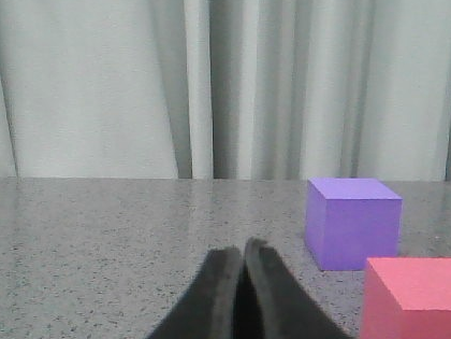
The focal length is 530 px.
Q1. Is the purple cube at (352, 213) narrower than 50 mm or not?
A. No
B. Yes
A1. A.

Q2. Going from the pink-red cube at (440, 323) to the purple cube at (352, 213), what are the camera-frame left/right, up/down and forward/back distances?
A. 5 mm to the left / 34 mm up / 163 mm forward
B. 5 mm to the left / 34 mm down / 163 mm forward
A2. A.

